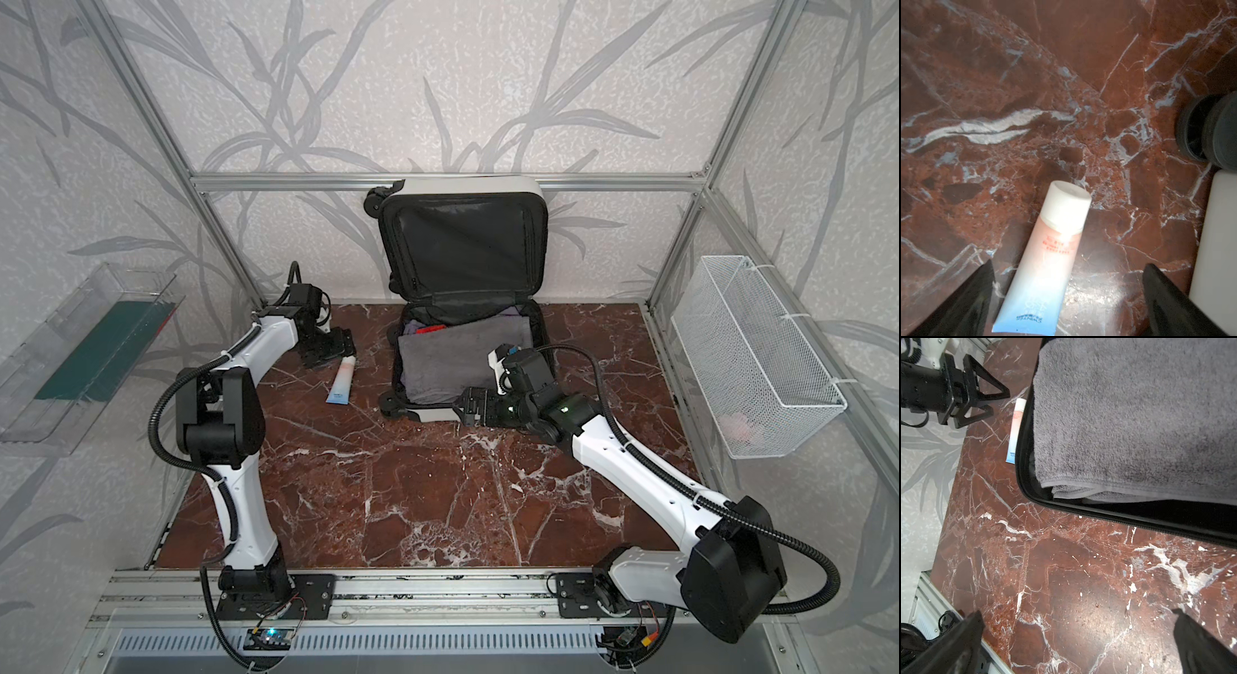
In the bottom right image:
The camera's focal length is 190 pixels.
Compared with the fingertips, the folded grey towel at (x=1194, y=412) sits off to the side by ten centimetres right.
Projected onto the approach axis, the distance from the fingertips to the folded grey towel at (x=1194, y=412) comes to eleven centimetres.
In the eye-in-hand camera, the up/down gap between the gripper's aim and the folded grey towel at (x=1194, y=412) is eight centimetres up.
